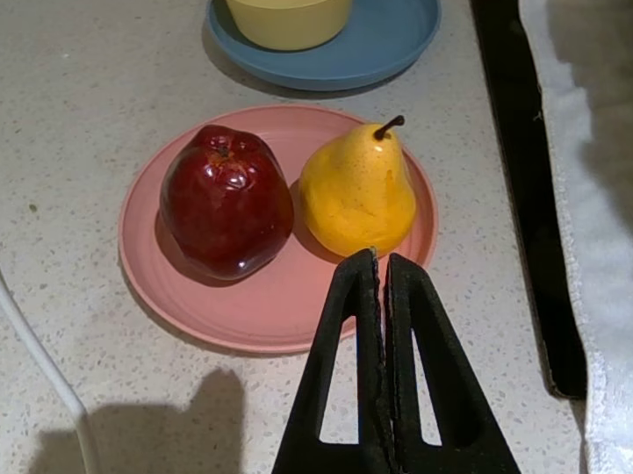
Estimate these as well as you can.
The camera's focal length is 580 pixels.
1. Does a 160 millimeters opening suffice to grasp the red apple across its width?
Yes
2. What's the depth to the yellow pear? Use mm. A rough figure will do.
Approximately 316 millimeters
